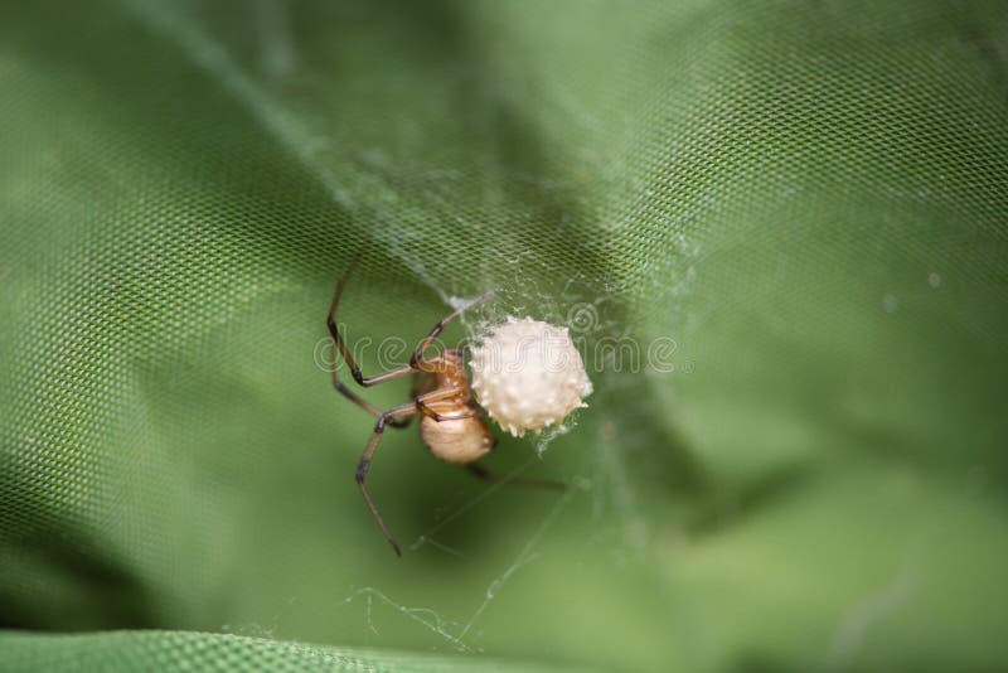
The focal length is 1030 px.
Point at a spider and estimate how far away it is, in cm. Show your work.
Pixel: (427, 401)
Edge pixels: (339, 280), (493, 482)
Size in the image = √((493 - 339)² + (482 - 280)²) = 254 px
Real size ≈ 2.2 cm
Depth = focal length × real size / size in the image = 1030 × 2.2 / 254 = 8.9 cm
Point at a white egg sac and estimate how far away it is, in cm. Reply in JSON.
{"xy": [528, 376], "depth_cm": 7.8}
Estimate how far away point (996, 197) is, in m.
0.086
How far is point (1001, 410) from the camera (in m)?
0.095
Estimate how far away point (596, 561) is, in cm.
9.5
